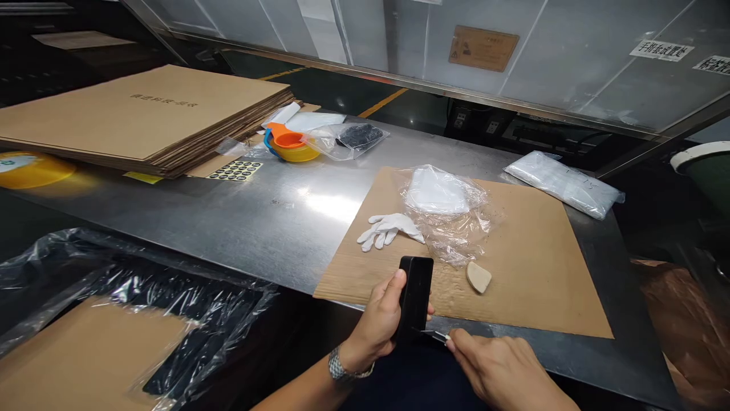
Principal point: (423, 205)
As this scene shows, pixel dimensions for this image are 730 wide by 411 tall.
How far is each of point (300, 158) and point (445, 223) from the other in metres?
0.472

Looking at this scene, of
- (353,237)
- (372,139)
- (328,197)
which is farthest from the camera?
(372,139)

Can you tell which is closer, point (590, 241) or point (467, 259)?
point (467, 259)

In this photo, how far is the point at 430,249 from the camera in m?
0.362

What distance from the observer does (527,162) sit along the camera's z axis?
0.570 meters

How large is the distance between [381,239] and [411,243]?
6.5cm

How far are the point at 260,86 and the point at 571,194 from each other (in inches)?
43.49

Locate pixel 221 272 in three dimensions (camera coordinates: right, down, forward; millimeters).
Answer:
(-418, 184, 374)

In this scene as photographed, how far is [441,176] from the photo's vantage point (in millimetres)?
476

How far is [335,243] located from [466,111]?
86.5cm

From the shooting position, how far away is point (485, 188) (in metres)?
0.517

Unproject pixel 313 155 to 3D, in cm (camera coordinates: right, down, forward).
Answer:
(-31.8, -18.9, 52.1)

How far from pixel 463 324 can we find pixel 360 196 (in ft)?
1.348

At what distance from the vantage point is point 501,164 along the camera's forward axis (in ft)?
1.988

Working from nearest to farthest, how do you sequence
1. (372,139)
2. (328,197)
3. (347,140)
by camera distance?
(328,197) < (347,140) < (372,139)

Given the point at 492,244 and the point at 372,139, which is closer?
the point at 492,244

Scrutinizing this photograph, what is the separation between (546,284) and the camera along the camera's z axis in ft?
1.239

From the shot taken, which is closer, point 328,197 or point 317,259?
point 317,259

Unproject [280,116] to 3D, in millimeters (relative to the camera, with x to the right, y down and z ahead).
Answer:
(-446, -364, 563)

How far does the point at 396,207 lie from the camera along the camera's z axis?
457 mm

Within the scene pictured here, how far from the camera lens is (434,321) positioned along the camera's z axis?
316 mm

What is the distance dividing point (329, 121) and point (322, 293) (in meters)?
0.664

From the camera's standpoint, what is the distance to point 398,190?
0.460 metres
